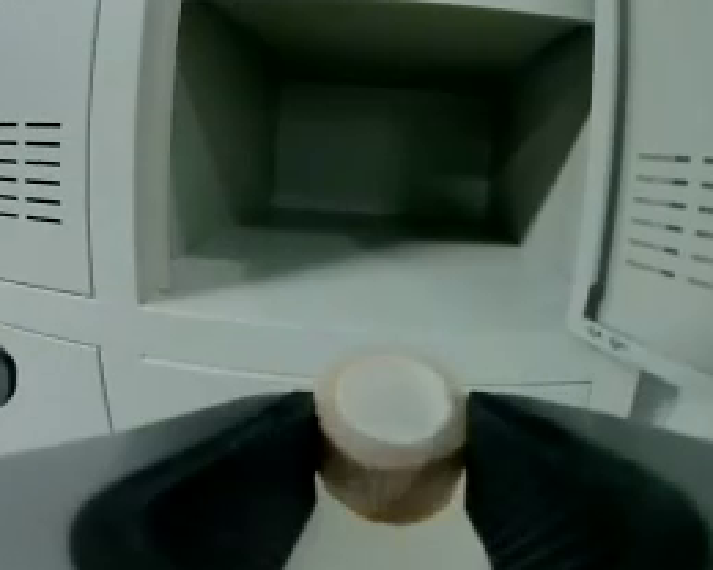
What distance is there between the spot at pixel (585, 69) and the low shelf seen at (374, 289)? 24 cm
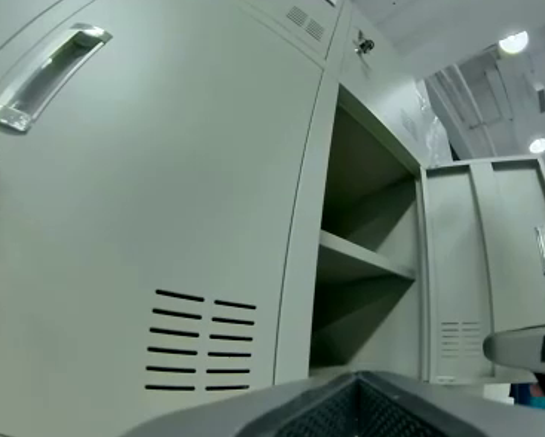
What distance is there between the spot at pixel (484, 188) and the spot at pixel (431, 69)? 128 cm
